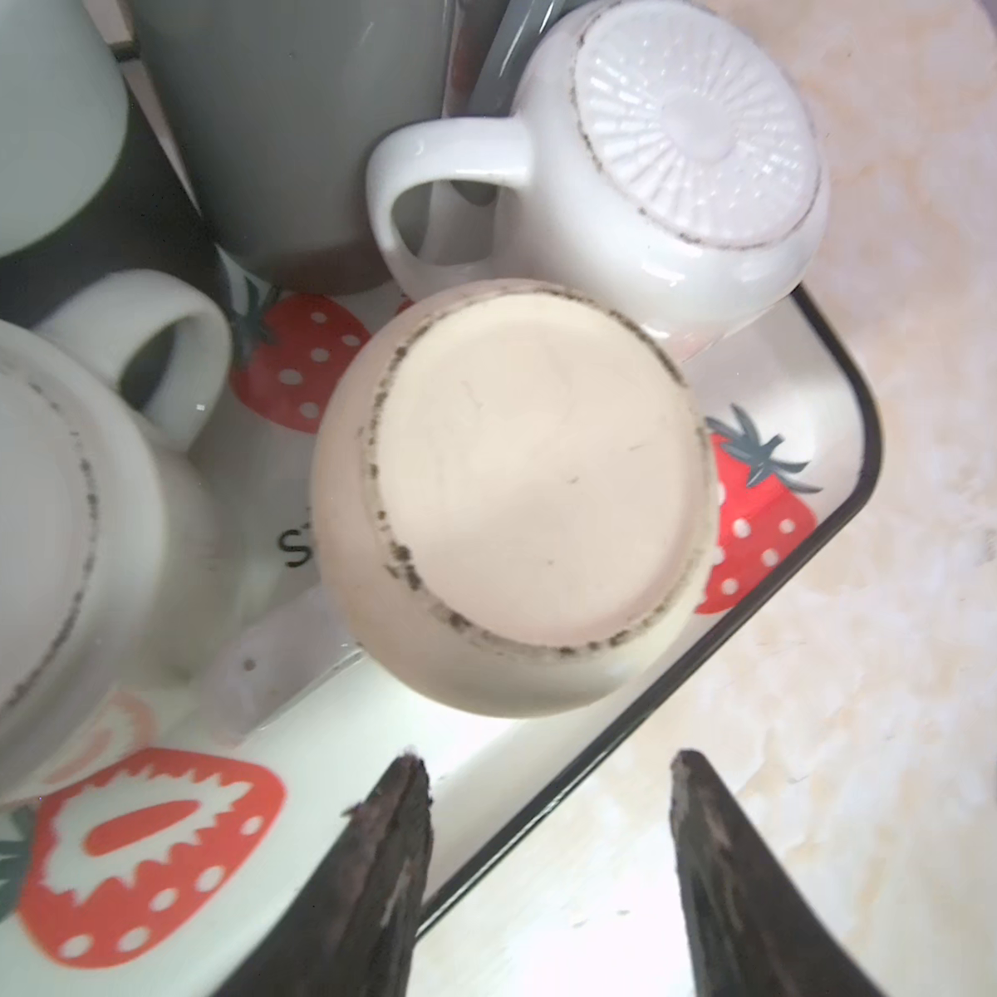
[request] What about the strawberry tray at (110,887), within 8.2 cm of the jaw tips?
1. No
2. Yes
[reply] 1. No
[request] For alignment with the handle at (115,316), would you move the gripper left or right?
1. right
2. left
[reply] 2. left
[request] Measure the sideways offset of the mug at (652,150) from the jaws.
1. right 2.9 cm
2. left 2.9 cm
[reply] 1. right 2.9 cm
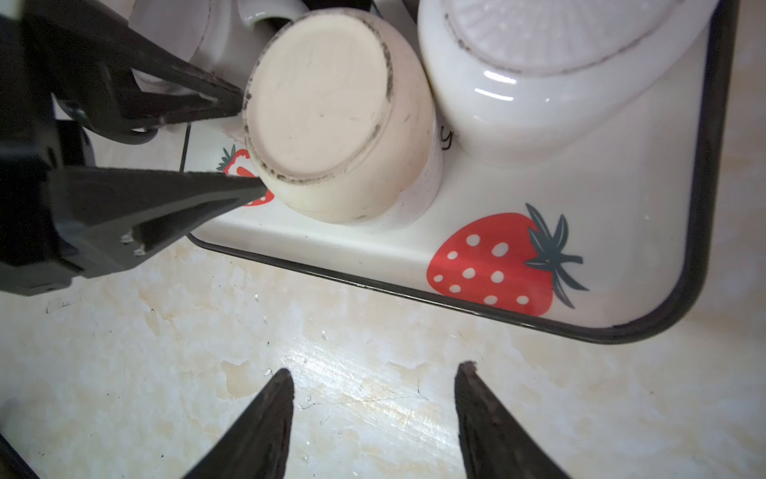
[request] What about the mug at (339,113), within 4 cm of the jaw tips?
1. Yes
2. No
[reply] 2. No
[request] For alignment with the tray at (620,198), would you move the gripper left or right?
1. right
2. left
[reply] 1. right
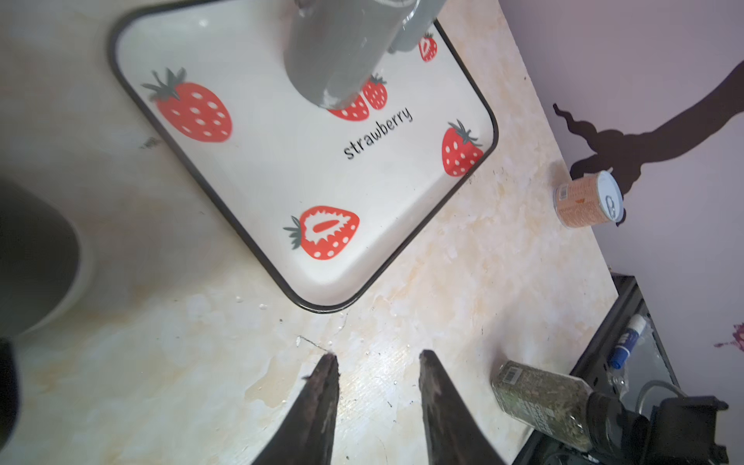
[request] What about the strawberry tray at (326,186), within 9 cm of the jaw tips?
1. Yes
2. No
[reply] 2. No
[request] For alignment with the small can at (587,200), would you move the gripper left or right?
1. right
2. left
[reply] 1. right
